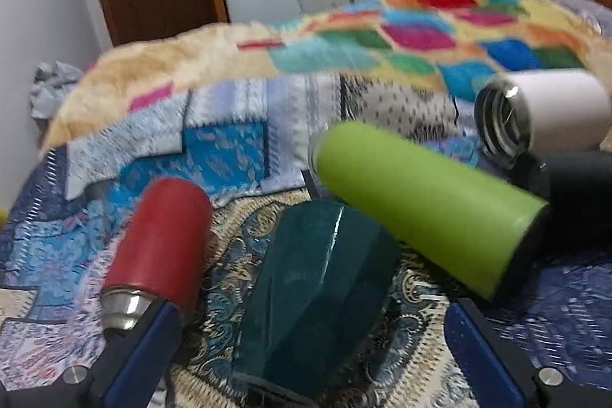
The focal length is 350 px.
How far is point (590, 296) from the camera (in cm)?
17.1
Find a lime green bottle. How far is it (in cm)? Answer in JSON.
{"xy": [426, 204], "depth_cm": 19.2}
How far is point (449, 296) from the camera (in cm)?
19.4
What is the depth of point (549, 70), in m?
0.616
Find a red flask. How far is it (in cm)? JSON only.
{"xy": [163, 244], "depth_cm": 19.8}
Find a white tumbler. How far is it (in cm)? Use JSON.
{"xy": [552, 115], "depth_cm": 23.2}
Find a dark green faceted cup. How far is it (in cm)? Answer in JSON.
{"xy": [312, 295], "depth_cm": 14.3}
